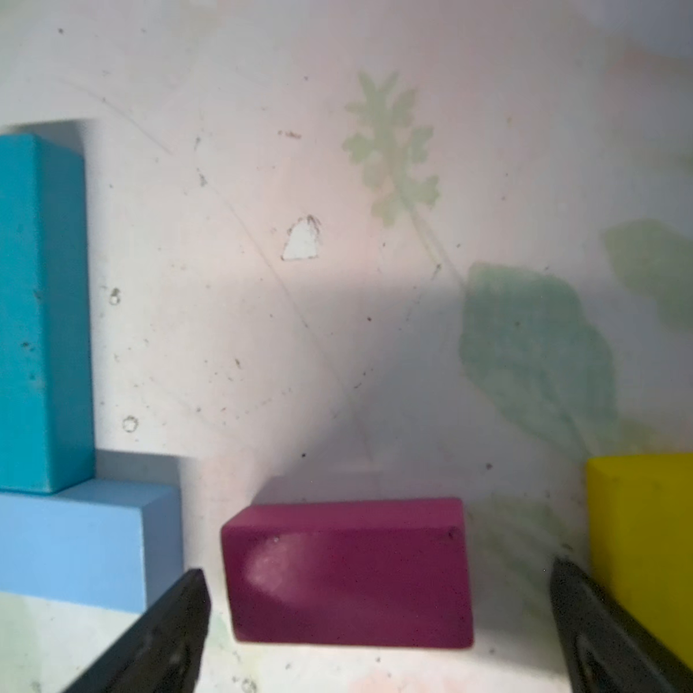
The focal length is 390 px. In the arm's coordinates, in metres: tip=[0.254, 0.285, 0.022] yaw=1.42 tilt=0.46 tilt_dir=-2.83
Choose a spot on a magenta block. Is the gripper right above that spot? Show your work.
Magenta block: pixel (347, 573)
Where the gripper would land: (385, 578)
Offset right in the picture ≈ -0.009 m
Offset up in the picture ≈ 0.004 m
Picture right, in the arm's axes = (cos(yaw), sin(yaw)) = (cos(1.42), sin(1.42)) = (0.150, 0.989)
Picture up, in the arm's axes = (-sin(yaw), cos(yaw)) = (-0.989, 0.150)
Move = offset right × picture right + offset up × picture up = -0.009 × (0.150, 0.989) + 0.004 × (-0.989, 0.150) = (-0.005, -0.008) m
Goal = tip + move = (0.254, 0.285) + (-0.005, -0.008) = (0.249, 0.277) m
Length of the move = √((-0.005)² + (-0.008)²) = 0.009 m
Lined up (within 0.02 m)? 0.009 < 0.02, so yes
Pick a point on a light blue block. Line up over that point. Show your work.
Light blue block: pixel (56, 539)
Where the gripper would land: (385, 578)
Offset right in the picture ≈ -0.089 m
Offset up in the picture ≈ 0.004 m
Picture right, in the arm's axes = (cos(yaw), sin(yaw)) = (cos(1.42), sin(1.42)) = (0.150, 0.989)
Picture up, in the arm's axes = (-sin(yaw), cos(yaw)) = (-0.989, 0.150)
Move = offset right × picture right + offset up × picture up = -0.089 × (0.150, 0.989) + 0.004 × (-0.989, 0.150) = (-0.017, -0.087) m
Goal = tip + move = (0.254, 0.285) + (-0.017, -0.087) = (0.237, 0.198) m
Length of the move = √((-0.017)² + (-0.087)²) = 0.089 m
Lined up already (within 0.02 m)? 0.089 ≥ 0.02, so no
